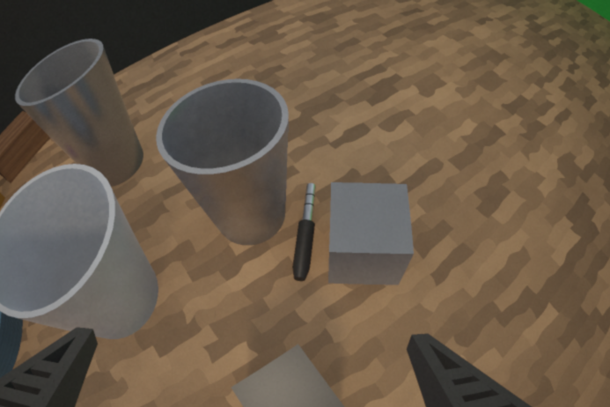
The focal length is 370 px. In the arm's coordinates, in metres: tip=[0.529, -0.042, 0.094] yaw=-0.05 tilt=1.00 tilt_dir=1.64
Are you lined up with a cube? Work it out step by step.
Cube: pixel (288, 392)
Going straight down, the gripper lands at: (283, 381)
Error right in the image ≈ 0.002 m
Error up in the image ≈ -0.005 m
Image right, in the arm's axes = (cos(yaw), sin(yaw)) = (cos(-0.05), sin(-0.05)) = (0.999, -0.050)
Image up, in the arm's axes = (-sin(yaw), cos(yaw)) = (0.050, 0.999)
Move = error right × image right + error up × image up = 0.002 × (0.999, -0.050) + (-0.005) × (0.050, 0.999) = (0.002, -0.005) m
New position = tip + move = (0.529, -0.042) + (0.002, -0.005) = (0.531, -0.047) m
Distance to move = √(0.002² + (-0.005)²) = 0.005 m
Lined up (within 0.02 m)? 0.005 < 0.02, so yes
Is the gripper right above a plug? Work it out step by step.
Plug: pixel (305, 237)
Going straight down, the gripper lands at: (283, 381)
Error right in the image ≈ 0.012 m
Error up in the image ≈ 0.087 m
Image right, in the arm's axes = (cos(yaw), sin(yaw)) = (cos(-0.05), sin(-0.05)) = (0.999, -0.050)
Image up, in the arm's axes = (-sin(yaw), cos(yaw)) = (0.050, 0.999)
Move = error right × image right + error up × image up = 0.012 × (0.999, -0.050) + 0.087 × (0.050, 0.999) = (0.016, 0.086) m
New position = tip + move = (0.529, -0.042) + (0.016, 0.086) = (0.545, 0.044) m
Distance to move = √(0.016² + 0.086²) = 0.087 m
Lined up (within 0.02 m)? 0.087 ≥ 0.02, so no
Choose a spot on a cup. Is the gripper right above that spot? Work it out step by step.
Cup: pixel (225, 139)
Going straight down, the gripper lands at: (283, 381)
Error right in the image ≈ -0.031 m
Error up in the image ≈ 0.136 m
Image right, in the arm's axes = (cos(yaw), sin(yaw)) = (cos(-0.05), sin(-0.05)) = (0.999, -0.050)
Image up, in the arm's axes = (-sin(yaw), cos(yaw)) = (0.050, 0.999)
Move = error right × image right + error up × image up = -0.031 × (0.999, -0.050) + 0.136 × (0.050, 0.999) = (-0.024, 0.137) m
New position = tip + move = (0.529, -0.042) + (-0.024, 0.137) = (0.505, 0.095) m
Distance to move = √((-0.024)² + 0.137²) = 0.139 m
Lined up (within 0.02 m)? 0.139 ≥ 0.02, so no
